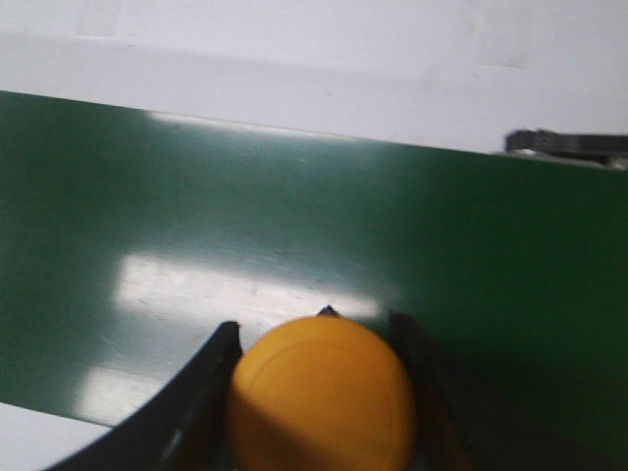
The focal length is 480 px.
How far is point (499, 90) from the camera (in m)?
0.30
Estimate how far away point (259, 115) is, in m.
0.32
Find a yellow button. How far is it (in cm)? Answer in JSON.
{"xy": [319, 401], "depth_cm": 8.6}
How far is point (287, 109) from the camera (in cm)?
31.6
